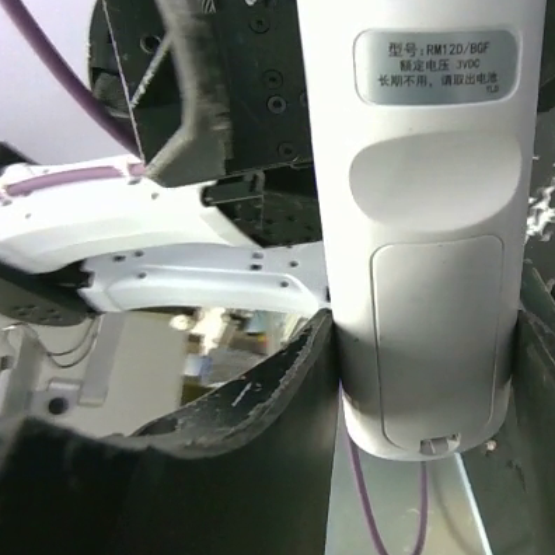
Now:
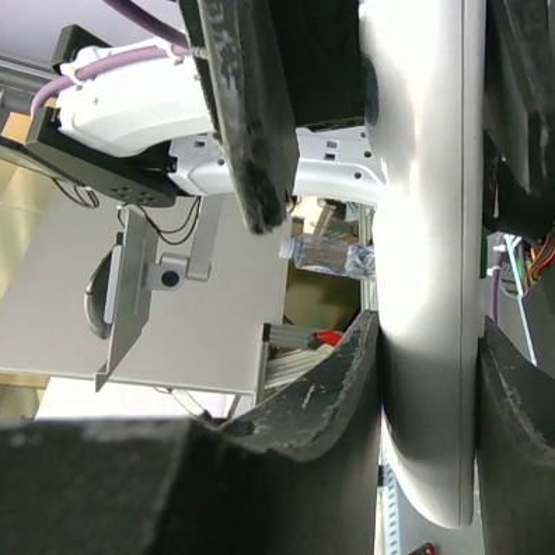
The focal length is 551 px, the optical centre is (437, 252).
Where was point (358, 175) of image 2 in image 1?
[284, 284]
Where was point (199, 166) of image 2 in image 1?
[118, 280]
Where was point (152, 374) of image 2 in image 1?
hidden
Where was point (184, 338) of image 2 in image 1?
hidden
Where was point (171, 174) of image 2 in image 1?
[85, 290]
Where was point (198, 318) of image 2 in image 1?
hidden
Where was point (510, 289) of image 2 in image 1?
hidden
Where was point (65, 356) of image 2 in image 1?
out of view
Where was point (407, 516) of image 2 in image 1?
out of view
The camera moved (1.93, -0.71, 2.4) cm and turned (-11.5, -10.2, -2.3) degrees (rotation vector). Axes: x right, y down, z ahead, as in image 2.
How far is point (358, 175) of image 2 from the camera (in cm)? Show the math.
Same point in image 1: (284, 284)
Lens distortion: small
With the camera's turn undone = (284, 284) rotated by (11.5, 10.2, 2.3) degrees = (386, 169)
Parallax in x = 386 - 358 = 28 px
Pixels from centre = 386 - 437 = -51 px
Depth = (focal length * move right - pixels from centre * move ahead) / parallax = (551 * 1.93 - (-51) * 2.4) / 28 = (1063.43 - (-122.4)) / 28 = 1185.83 / 28 = 42.4 cm
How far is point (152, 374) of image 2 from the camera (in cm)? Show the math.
Same point in image 1: hidden, so can't triangulate
Depth by eye ≈ 204.2 cm
